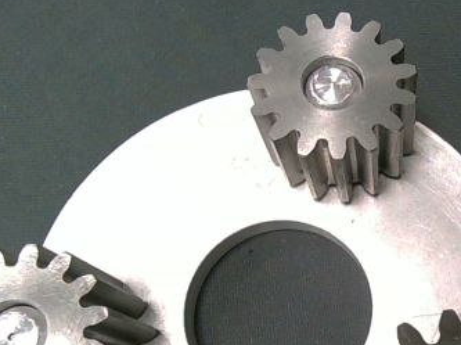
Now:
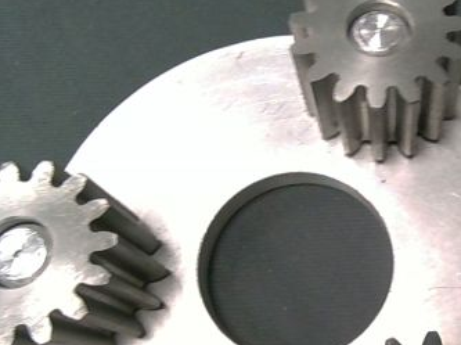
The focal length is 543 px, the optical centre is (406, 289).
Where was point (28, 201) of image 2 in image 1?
[17, 285]
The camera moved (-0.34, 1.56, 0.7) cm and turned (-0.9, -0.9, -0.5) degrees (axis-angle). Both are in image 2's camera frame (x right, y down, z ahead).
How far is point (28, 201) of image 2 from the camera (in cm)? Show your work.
Match in image 1: (17, 285)
Lens distortion: too large to triangulate
Depth by eye ≈ 11.5 cm
